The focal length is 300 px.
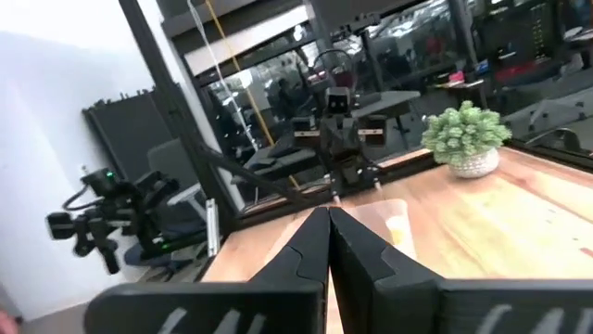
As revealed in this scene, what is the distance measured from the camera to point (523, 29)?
1894mm

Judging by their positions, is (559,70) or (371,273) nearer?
(371,273)

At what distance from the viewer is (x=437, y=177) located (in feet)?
2.183

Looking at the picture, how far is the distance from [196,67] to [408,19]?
101.04 inches

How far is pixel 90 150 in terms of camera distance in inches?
110.91

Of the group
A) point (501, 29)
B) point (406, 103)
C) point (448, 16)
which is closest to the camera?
point (406, 103)

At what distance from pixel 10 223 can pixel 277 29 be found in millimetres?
3234

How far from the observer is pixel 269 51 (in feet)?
11.912

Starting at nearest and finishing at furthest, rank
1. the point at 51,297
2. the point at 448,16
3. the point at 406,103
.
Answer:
the point at 406,103, the point at 51,297, the point at 448,16

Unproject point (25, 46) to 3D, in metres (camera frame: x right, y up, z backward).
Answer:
(-2.430, 1.048, -2.609)

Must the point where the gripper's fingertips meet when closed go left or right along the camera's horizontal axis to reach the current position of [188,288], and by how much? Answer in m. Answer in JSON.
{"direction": "left", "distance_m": 0.024}

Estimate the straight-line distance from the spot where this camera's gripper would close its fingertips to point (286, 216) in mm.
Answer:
678

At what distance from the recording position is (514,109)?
3280 mm

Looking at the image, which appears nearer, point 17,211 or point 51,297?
point 17,211

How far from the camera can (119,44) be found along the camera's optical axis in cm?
344.2

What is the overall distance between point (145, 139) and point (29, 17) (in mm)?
1431

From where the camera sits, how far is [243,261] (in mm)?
622

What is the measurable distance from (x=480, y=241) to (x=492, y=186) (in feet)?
0.580

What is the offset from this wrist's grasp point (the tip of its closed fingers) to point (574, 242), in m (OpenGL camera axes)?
(0.311, -0.072, -0.244)

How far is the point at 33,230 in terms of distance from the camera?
2.668 metres

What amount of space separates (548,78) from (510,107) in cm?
42.8

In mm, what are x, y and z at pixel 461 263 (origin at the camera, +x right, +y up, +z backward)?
(206, -126, -387)

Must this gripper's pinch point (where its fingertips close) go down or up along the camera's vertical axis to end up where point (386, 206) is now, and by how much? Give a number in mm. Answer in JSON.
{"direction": "down", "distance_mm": 41}

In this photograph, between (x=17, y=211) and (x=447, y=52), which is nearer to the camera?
(x=17, y=211)

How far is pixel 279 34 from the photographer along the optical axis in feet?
11.665

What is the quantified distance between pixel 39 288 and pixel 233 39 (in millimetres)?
3222

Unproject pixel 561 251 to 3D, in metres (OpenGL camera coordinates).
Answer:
(0.302, -0.099, -0.346)
